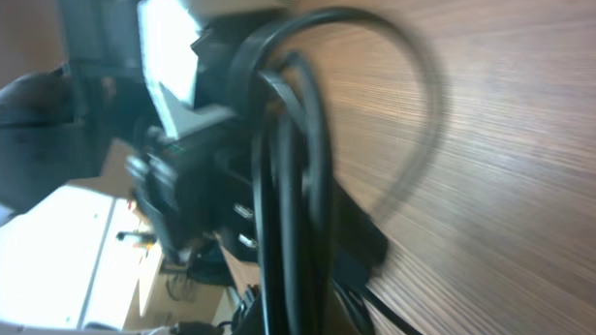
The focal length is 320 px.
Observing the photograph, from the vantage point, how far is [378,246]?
4.95 inches

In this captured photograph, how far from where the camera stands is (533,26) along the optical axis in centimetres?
26.5

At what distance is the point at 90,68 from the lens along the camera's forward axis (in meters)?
0.18

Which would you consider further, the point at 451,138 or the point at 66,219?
the point at 66,219

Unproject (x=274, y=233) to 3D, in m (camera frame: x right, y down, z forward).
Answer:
(-0.006, 0.016, 0.076)

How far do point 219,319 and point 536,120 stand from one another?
9.469ft

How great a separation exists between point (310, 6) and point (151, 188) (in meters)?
0.65

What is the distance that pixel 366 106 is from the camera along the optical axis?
0.43m

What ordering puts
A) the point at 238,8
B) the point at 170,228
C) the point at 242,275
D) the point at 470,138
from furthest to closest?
the point at 242,275
the point at 470,138
the point at 170,228
the point at 238,8

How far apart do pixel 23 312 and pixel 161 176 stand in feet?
9.57

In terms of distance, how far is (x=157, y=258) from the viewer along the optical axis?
6.582 ft

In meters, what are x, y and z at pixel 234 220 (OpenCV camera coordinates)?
(-0.029, 0.024, 0.145)

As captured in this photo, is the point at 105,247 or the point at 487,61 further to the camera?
the point at 105,247

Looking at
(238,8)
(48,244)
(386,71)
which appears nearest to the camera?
(238,8)

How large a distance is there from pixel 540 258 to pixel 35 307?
2957mm

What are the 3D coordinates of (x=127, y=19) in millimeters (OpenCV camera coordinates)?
(-90, -78, 163)

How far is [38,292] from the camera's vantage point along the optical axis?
2179 mm

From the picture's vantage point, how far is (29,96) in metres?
0.17

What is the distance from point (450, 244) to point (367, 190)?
127 mm

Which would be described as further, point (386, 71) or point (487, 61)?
point (386, 71)

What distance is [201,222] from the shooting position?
0.15 m

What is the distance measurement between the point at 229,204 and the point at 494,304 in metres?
0.23

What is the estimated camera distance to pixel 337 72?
20.25 inches
